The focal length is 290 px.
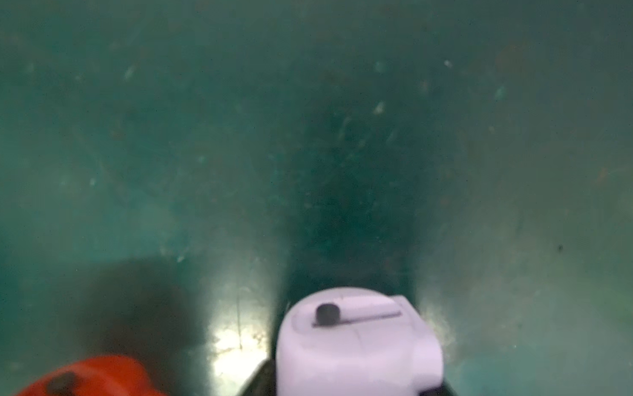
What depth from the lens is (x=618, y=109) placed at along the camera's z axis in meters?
0.072

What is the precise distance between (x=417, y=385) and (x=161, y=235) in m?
0.080

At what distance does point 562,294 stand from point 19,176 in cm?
16.4

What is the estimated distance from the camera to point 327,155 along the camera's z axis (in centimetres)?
8.0

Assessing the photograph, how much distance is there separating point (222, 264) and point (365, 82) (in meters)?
0.064

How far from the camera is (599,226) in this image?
0.257ft

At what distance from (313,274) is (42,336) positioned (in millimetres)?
90

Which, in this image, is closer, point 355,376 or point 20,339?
point 355,376

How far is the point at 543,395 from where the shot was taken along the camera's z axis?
0.091 m

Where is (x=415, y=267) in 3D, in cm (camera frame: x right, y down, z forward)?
(3.0, 2.0, 8.5)

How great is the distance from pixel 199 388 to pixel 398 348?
73 mm

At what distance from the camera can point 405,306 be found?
8.0cm

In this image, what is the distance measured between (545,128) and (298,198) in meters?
0.070

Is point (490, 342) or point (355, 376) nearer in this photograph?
point (355, 376)

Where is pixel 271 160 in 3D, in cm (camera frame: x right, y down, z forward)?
(-1.2, -1.0, 8.1)

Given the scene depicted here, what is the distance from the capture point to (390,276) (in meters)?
0.086

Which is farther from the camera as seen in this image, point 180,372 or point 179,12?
point 180,372

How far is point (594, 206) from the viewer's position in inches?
3.04

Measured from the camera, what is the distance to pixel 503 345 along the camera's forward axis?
88 mm

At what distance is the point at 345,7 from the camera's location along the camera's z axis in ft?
0.239

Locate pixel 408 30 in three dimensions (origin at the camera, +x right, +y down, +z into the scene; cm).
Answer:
(2.3, -3.9, 7.3)
